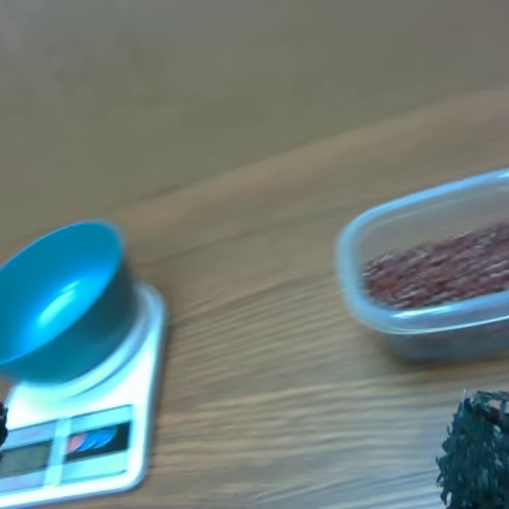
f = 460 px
**What 3D move, in the hand's own frame, puts the fingertips on the scale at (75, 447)? In mm, please.**
126 mm to the left / 225 mm down / 197 mm forward

**I need to line up with the bowl at (47, 320). How far sideways? In mm, please.**
192 mm to the left

**I want to know how far the bowl at (47, 320) is from the camera. In mm, please.**
Roughly 473 mm

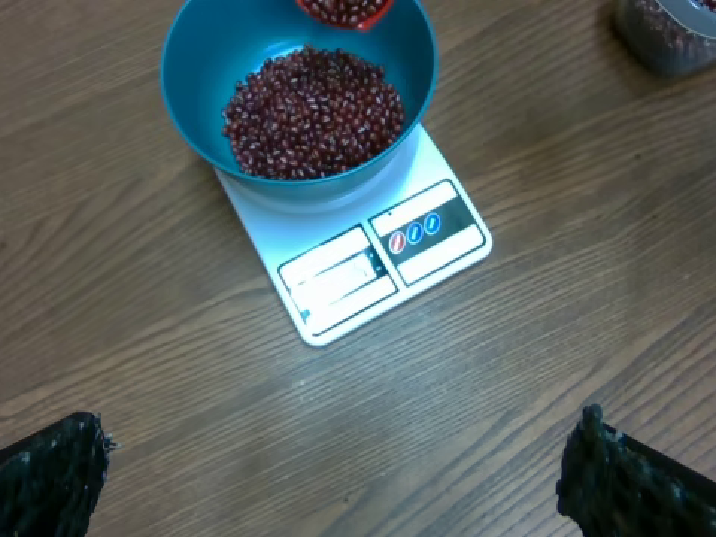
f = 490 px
**What 3D move, in the hand's own frame, puts the fingertips on the blue bowl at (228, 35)? In mm, please.**
78 mm to the left / 71 mm up / 302 mm forward

**I need to line up with the white scale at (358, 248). How far sideways? In mm, please.**
12 mm to the right

**I want to know how far the white scale is from the camera. In mm, please.**
Roughly 344 mm

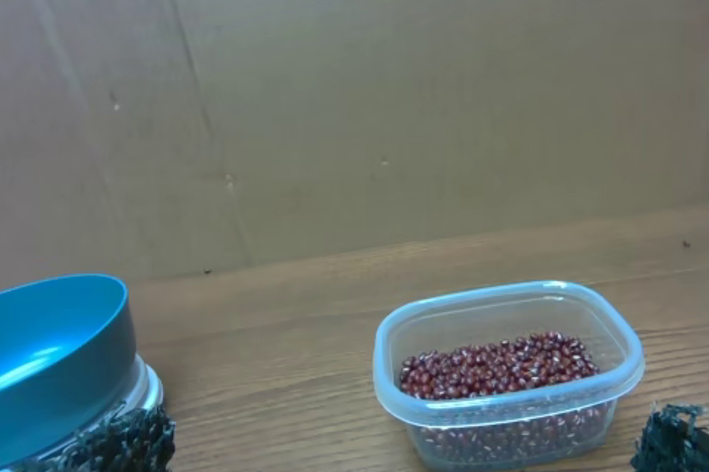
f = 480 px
**I need to line up with the bowl at (36, 344). How far sideways? In mm, please.**
313 mm to the left

**I want to know how far the bowl at (36, 344) is from the camera. In mm, please.**
Roughly 398 mm

